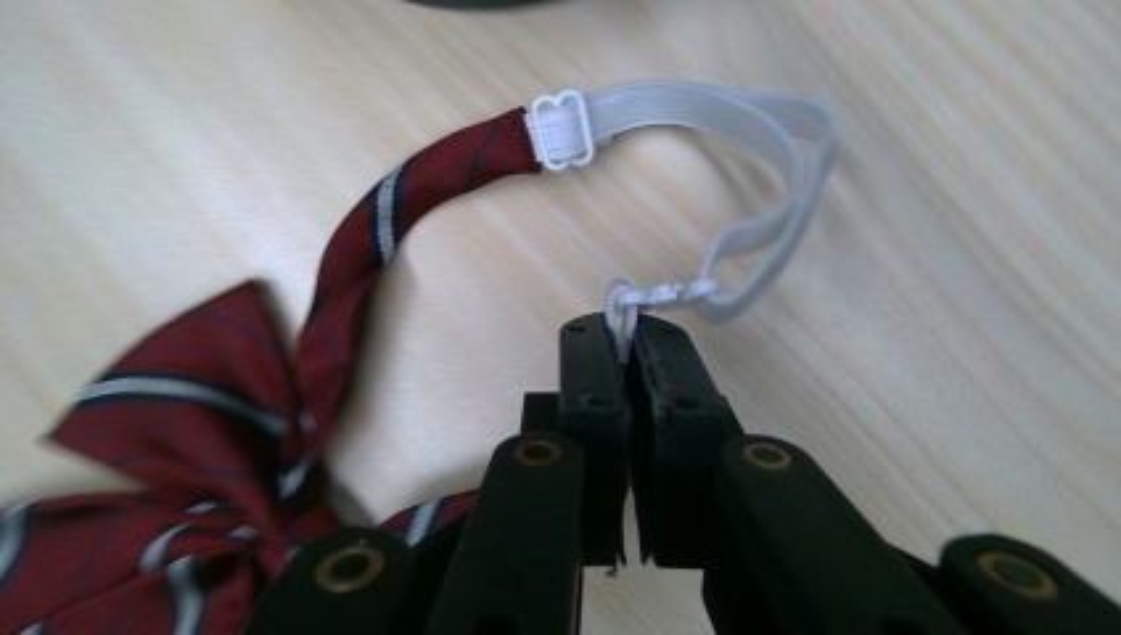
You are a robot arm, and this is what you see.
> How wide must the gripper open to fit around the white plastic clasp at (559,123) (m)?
About 0.013m across.
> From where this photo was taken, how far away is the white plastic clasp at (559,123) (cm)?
The camera is 12.4cm from the white plastic clasp at (559,123).
